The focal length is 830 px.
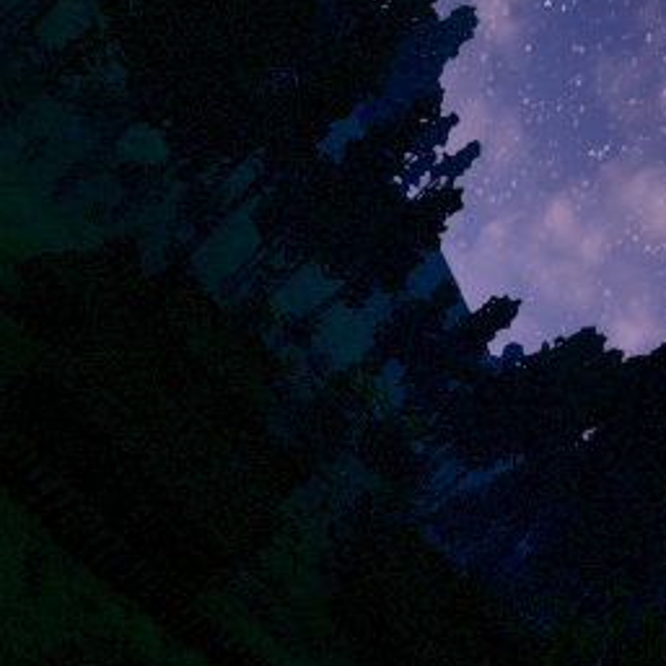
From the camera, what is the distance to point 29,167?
79.5 metres

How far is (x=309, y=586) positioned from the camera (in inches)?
2151

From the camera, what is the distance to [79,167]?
7811cm

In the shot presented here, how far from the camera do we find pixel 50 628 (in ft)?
72.1

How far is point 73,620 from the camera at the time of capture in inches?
906

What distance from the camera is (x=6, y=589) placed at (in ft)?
70.4

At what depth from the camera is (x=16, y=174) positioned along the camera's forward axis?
73.4 m
